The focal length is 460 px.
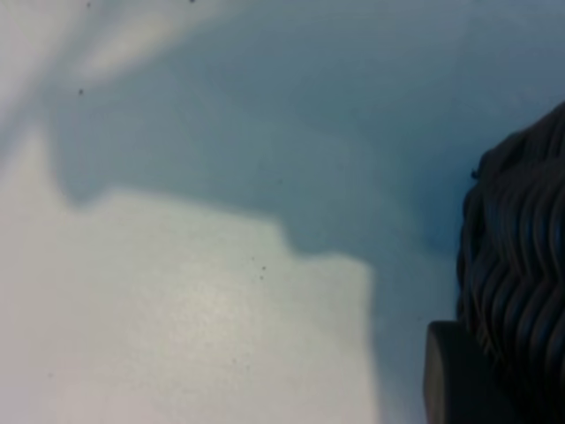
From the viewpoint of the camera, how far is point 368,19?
144mm

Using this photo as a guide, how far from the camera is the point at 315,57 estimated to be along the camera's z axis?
0.480ft

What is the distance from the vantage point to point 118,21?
5.85 inches

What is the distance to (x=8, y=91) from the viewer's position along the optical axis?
15.3cm

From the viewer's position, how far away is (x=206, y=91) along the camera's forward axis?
0.490ft

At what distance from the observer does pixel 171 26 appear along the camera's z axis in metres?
0.148

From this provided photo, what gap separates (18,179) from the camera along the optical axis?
156mm

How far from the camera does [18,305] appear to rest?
0.158 meters

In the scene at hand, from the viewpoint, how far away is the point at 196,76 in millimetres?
149
